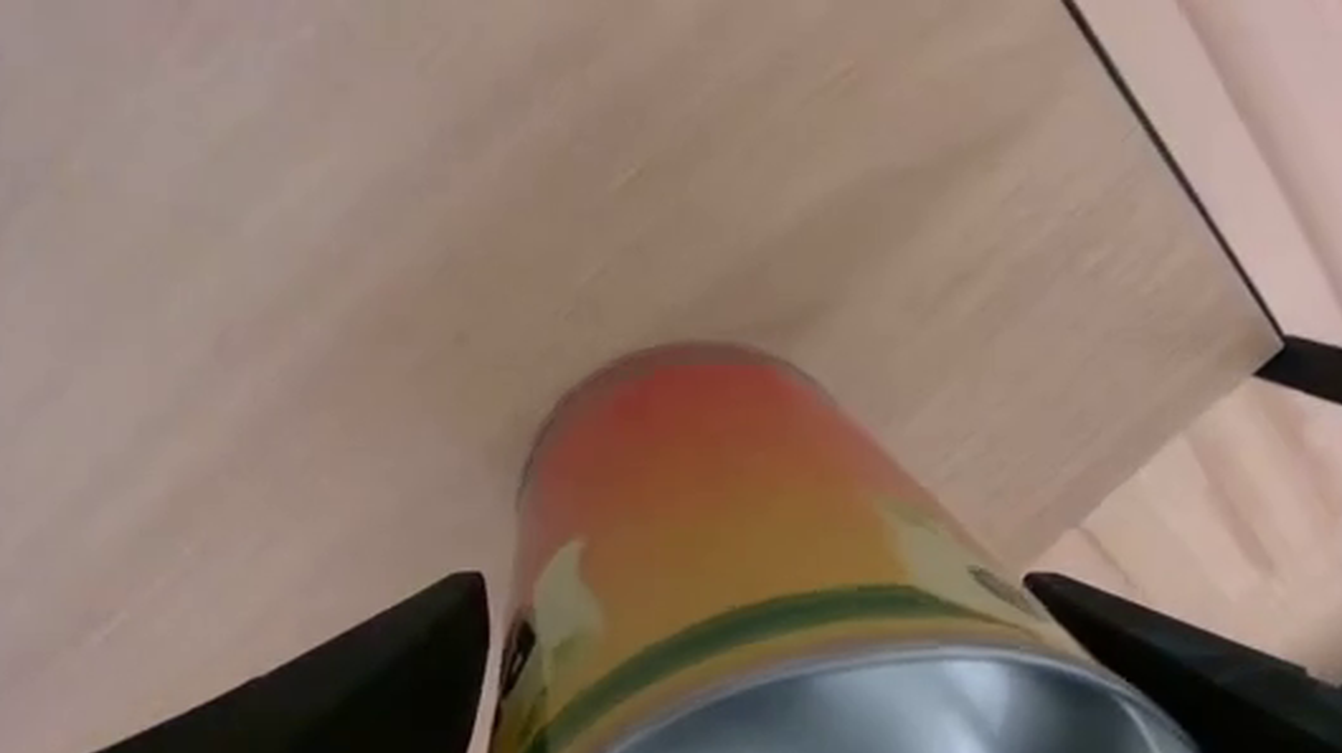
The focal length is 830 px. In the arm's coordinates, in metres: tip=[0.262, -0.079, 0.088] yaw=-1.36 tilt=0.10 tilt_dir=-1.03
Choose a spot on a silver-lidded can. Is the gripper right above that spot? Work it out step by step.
Silver-lidded can: at (815, 731)
Going straight down, the gripper lands at: (770, 603)
Gap right in the picture ≈ -0.004 m
Gap up in the picture ≈ 0.007 m, after correcting for the viewing angle (in raw pixels, the point is below the landing spot)
Picture right, in the arm's axes = (cos(yaw), sin(yaw)) = (cos(-1.36), sin(-1.36)) = (0.209, -0.978)
Picture up, in the arm's axes = (-sin(yaw), cos(yaw)) = (0.978, 0.209)
Move = gap right * picture right + gap up * picture up = -0.004 * (0.209, -0.978) + 0.007 * (0.978, 0.209) = (0.006, 0.005) m
Goal = tip + move = (0.262, -0.079) + (0.006, 0.005) = (0.268, -0.074) m
Length of the move = sqrt(0.006^2 + 0.005^2) = 0.008 m
Lined up (within 0.02 m)? 0.008 < 0.02, so yes
